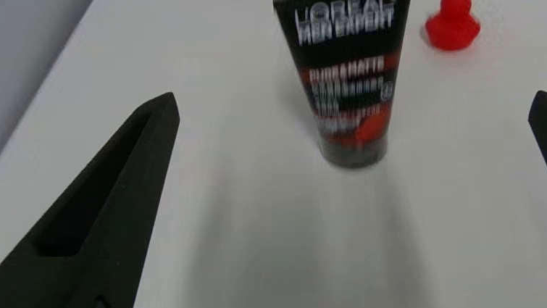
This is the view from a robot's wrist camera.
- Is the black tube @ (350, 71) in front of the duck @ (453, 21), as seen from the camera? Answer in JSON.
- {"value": true}
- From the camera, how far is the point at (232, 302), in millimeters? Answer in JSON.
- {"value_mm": 273}
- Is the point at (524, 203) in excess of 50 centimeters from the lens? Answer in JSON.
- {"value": false}
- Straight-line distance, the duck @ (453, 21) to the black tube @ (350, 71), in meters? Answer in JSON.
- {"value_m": 0.165}
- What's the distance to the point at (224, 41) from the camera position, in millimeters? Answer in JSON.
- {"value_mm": 456}
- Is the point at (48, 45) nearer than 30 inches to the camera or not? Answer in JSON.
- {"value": true}
